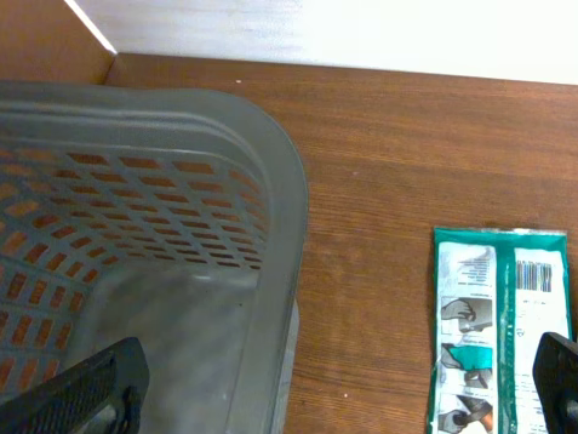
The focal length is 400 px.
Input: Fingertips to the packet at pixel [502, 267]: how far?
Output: The packet at pixel [502, 267] sits 372mm from the gripper's fingertips.
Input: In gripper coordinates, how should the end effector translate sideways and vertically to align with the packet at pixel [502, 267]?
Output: To line the gripper up with the packet at pixel [502, 267] in its own frame, it should move 172mm right and 161mm down.
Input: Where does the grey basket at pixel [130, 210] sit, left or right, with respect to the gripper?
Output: Horizontally, the grey basket at pixel [130, 210] is offset from the gripper to the left.
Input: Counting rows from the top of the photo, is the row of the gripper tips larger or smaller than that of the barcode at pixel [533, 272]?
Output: The row number is larger for the gripper tips.
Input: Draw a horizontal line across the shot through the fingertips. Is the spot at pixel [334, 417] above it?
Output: No.
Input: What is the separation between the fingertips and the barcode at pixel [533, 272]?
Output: Distance from the claw tips to the barcode at pixel [533, 272] is estimated at 383mm.
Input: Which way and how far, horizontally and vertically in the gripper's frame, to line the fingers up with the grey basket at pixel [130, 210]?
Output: In gripper coordinates, pointing the fingers straight at the grey basket at pixel [130, 210] calls for a shift of 170mm left and 59mm down.
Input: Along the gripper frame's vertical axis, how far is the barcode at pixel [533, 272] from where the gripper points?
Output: The gripper's vertical error to the barcode at pixel [533, 272], expressed in its own frame, is 163mm down.
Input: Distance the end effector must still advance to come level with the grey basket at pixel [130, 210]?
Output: Counting only the direction the gripper points, the grey basket at pixel [130, 210] is ahead of the jaw tips by 212mm.
